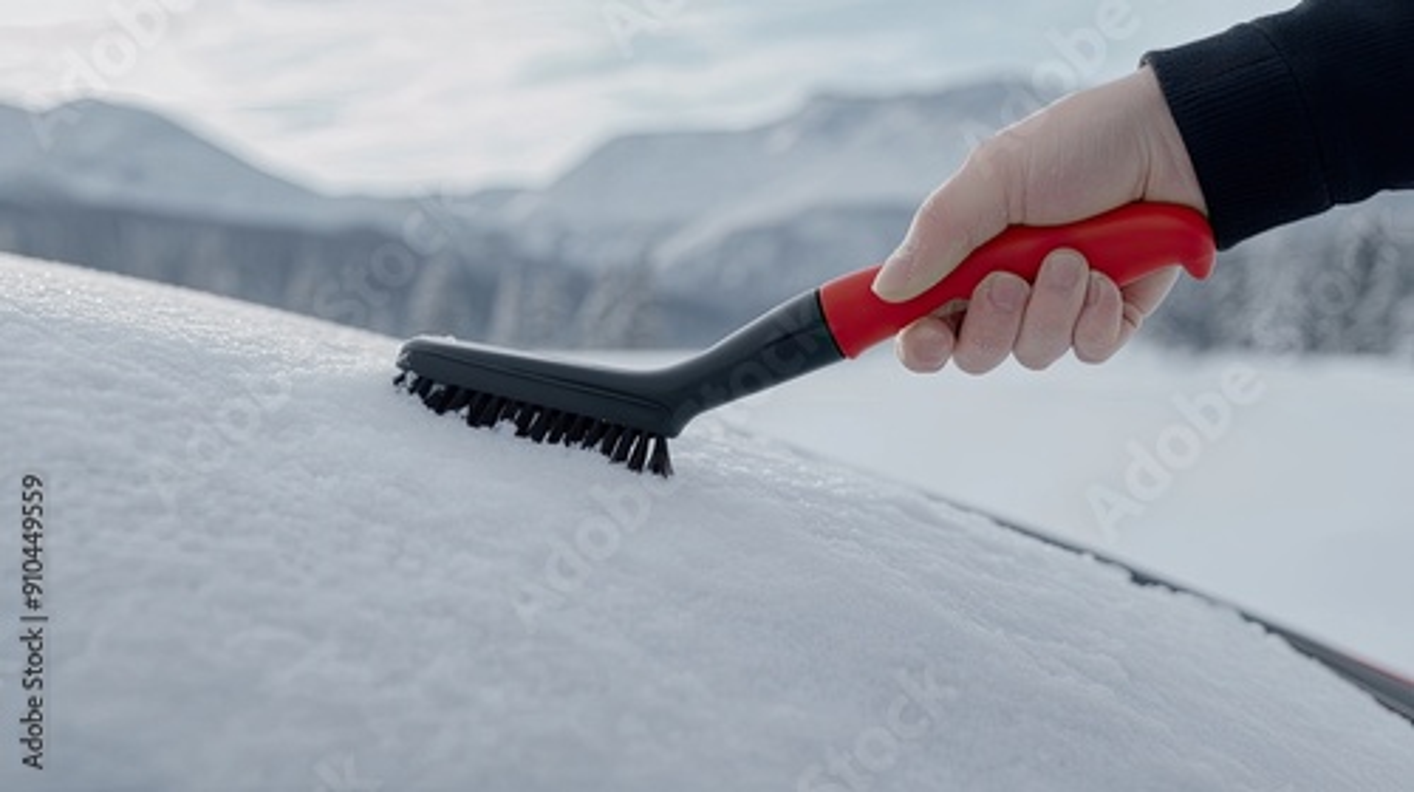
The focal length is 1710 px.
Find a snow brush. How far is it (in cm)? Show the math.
Location: (767, 340)
Endpoints: (439, 414), (1208, 233)
Span in pixels = sqrt((1208 - 439)**2 + (414 - 233)**2) = 790 px
True span ~ 27.4 cm
Depth = focal length * true span / span in pixels = 1710 * 27.4 / 790 = 59.3 cm
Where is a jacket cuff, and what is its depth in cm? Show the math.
Location: (1242, 131)
Endpoints: (1206, 41), (1279, 224)
Span in pixels = sqrt((1279 - 1206)**2 + (224 - 41)**2) = 197 px
True span ~ 7.3 cm
Depth = focal length * true span / span in pixels = 1710 * 7.3 / 197 = 63.4 cm
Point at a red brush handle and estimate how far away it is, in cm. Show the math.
Location: (1022, 255)
Endpoints: (827, 315), (1206, 222)
Span in pixels = sqrt((1206 - 827)**2 + (315 - 222)**2) = 390 px
True span ~ 14.0 cm
Depth = focal length * true span / span in pixels = 1710 * 14.0 / 390 = 61.4 cm
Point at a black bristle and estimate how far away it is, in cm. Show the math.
Location: (544, 422)
Endpoints: (394, 380), (671, 462)
Span in pixels = sqrt((671 - 394)**2 + (462 - 380)**2) = 289 px
True span ~ 10.0 cm
Depth = focal length * true span / span in pixels = 1710 * 10.0 / 289 = 59.2 cm
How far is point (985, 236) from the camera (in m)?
0.633
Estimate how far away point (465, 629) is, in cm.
45.6
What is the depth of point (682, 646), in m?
0.474
